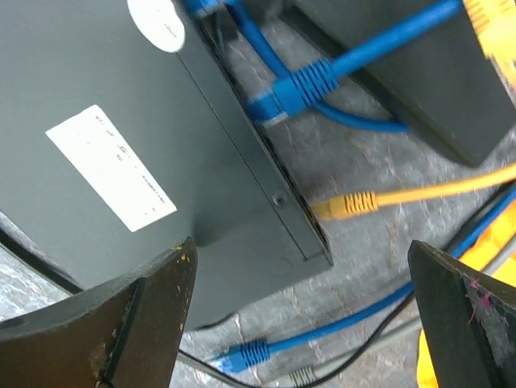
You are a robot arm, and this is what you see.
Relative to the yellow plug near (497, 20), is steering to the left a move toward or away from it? away from
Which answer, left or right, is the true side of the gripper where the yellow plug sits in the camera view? right
